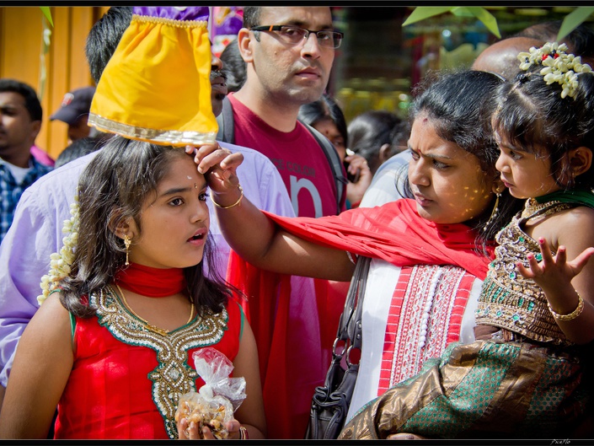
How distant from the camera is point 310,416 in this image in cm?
225

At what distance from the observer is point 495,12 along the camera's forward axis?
7.74 m

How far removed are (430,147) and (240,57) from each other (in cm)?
192

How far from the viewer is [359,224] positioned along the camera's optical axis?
2.39 m

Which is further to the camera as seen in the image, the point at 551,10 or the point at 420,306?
the point at 551,10

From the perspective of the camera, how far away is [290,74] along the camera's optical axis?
3.09 meters

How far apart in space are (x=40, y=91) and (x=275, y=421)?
4.42 metres

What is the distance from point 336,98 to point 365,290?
20.2 feet

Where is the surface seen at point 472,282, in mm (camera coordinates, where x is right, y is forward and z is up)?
(526, 2118, -180)

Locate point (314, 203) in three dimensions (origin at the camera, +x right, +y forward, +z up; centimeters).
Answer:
(8, 317, 9)

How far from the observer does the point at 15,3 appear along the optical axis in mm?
2190

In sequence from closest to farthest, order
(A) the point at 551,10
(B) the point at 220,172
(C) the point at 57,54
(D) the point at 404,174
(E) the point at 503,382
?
(E) the point at 503,382, (B) the point at 220,172, (D) the point at 404,174, (C) the point at 57,54, (A) the point at 551,10

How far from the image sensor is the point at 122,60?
2.00 meters

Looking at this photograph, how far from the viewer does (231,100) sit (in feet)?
10.4

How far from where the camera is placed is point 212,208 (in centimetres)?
248

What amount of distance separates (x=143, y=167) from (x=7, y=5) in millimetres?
719

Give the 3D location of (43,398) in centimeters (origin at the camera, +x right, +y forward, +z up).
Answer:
(-69, 191, -48)

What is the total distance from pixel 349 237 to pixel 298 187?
88cm

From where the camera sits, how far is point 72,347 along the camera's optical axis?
1.95m

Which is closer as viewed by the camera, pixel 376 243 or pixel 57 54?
pixel 376 243

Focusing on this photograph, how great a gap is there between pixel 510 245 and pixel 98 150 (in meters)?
1.32

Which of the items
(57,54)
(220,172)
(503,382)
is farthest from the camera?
(57,54)
